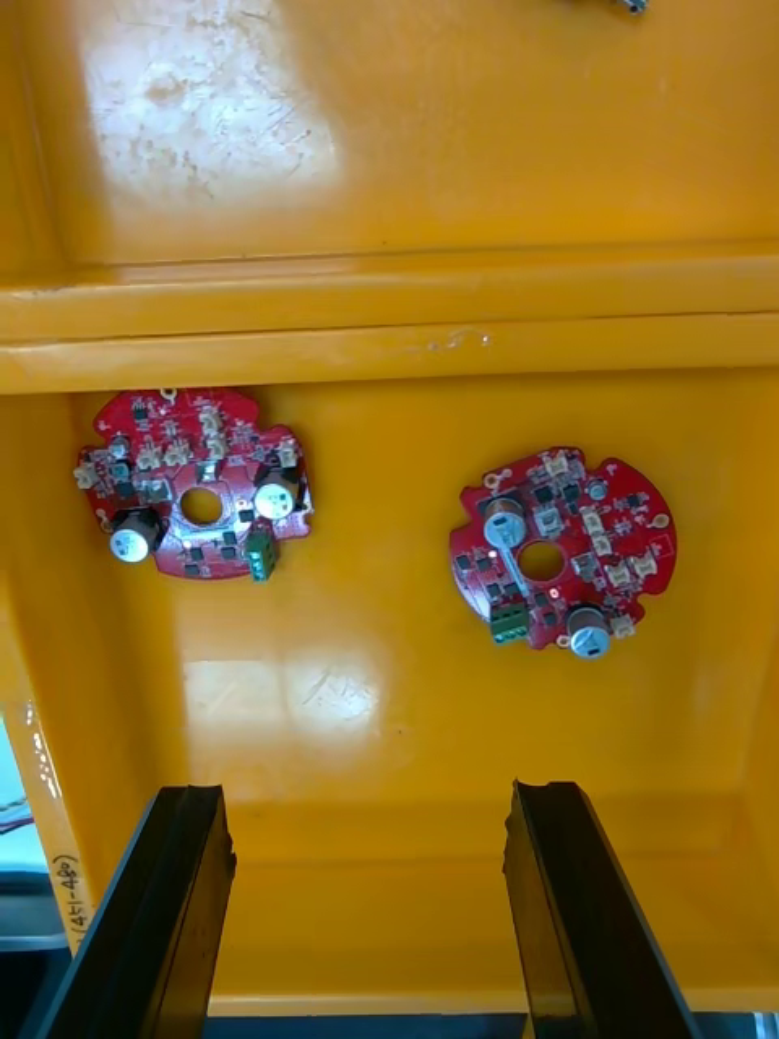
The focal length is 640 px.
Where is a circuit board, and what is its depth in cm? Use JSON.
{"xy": [150, 452], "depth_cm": 24.7}
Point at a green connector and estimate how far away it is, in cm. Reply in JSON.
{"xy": [502, 622], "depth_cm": 27.4}
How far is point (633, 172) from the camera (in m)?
0.224
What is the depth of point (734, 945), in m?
0.297
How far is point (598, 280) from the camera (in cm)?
17.7
